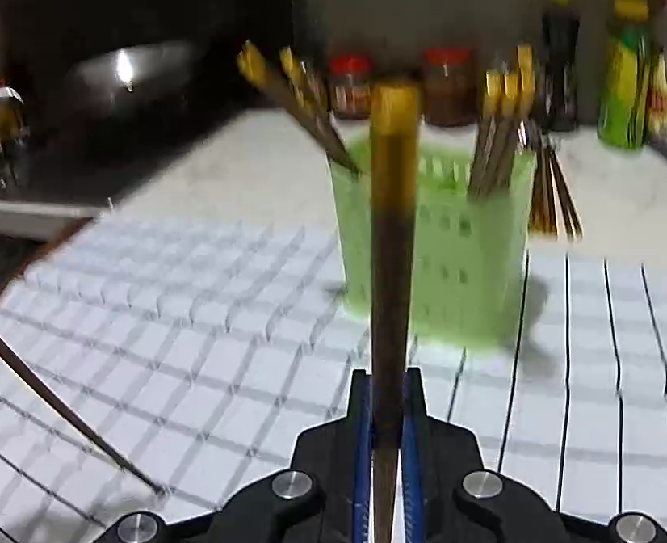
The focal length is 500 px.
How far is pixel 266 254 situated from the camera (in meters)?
0.52

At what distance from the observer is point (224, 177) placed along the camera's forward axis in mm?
710

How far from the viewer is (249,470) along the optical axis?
30.1 cm

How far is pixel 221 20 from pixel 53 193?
0.45 m

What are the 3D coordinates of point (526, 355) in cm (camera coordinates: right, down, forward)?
(14.6, 6.5, 35.4)

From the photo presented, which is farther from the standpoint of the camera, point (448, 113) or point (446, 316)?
point (448, 113)

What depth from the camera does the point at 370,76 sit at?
79.8 centimetres

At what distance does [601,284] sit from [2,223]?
0.95m

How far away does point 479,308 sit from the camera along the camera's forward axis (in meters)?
0.34

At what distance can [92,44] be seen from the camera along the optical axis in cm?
97.9

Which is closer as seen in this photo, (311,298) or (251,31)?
(311,298)

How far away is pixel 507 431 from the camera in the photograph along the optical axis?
301mm

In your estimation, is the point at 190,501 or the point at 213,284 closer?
the point at 190,501

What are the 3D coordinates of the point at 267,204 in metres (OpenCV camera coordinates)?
(-0.082, -0.082, 0.614)

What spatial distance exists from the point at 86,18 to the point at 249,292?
2.984 ft

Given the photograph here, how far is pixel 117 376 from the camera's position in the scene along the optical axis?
1.254 ft

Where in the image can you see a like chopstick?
(392, 230)

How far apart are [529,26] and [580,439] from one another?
0.66 metres

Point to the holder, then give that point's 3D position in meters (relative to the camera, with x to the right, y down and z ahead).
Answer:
(442, 254), at (0.075, -0.011, 0.337)
